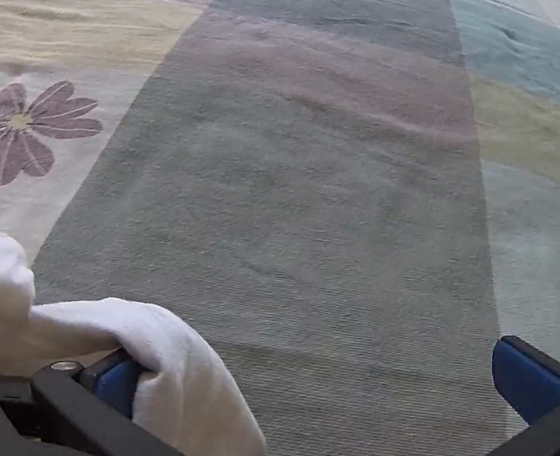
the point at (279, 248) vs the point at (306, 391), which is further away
point at (279, 248)
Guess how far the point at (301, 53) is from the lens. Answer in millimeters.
382
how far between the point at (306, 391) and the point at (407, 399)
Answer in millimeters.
46
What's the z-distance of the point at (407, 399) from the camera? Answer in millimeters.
211
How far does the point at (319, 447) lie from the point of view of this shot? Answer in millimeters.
192
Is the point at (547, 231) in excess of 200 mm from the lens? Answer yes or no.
Yes
